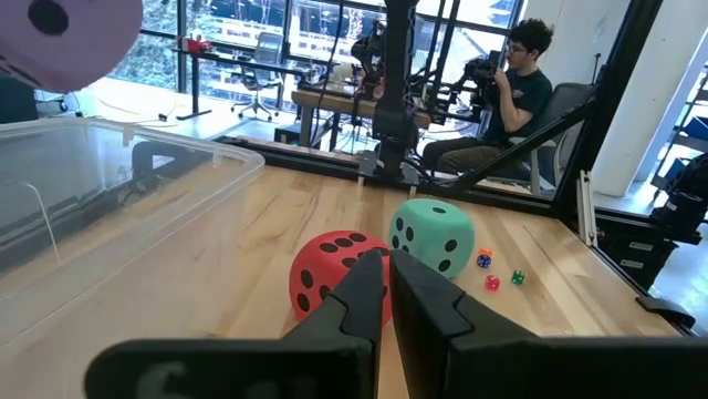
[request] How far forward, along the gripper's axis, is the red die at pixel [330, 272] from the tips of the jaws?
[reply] The red die at pixel [330, 272] is 16.3 centimeters ahead.
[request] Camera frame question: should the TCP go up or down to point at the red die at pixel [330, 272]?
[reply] In the picture, down.
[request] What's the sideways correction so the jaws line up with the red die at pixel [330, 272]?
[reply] Best guess: 3.1 centimeters to the left.
